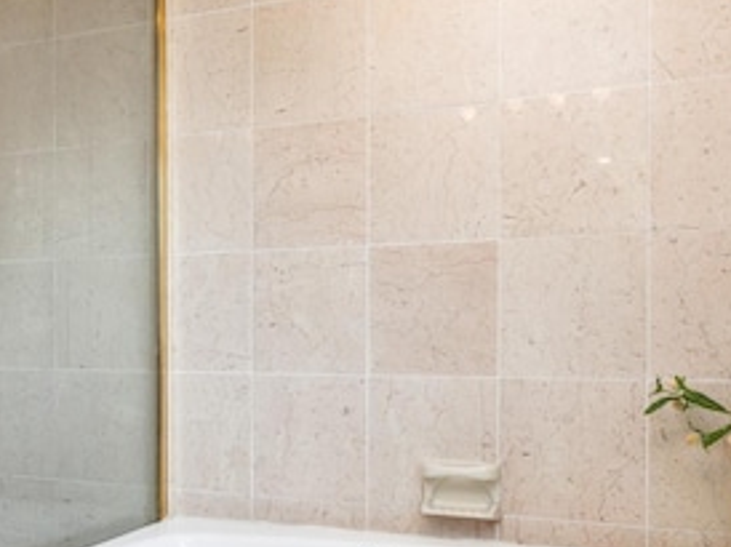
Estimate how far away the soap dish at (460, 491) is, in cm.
158.9
